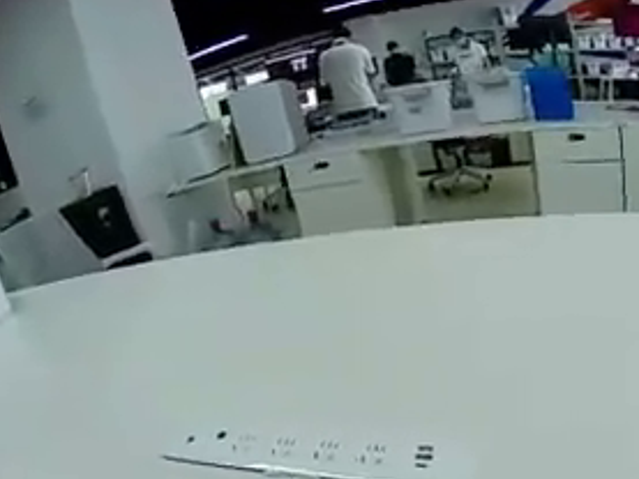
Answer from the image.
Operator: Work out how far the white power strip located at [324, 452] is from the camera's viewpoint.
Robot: About 383 mm.
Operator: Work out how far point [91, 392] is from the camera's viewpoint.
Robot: About 588 mm.
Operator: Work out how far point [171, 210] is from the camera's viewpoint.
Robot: About 2821 mm.
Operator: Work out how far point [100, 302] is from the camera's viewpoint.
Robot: About 963 mm.
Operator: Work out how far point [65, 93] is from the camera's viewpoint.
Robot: About 2461 mm.
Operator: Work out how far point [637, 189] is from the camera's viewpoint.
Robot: About 1768 mm.
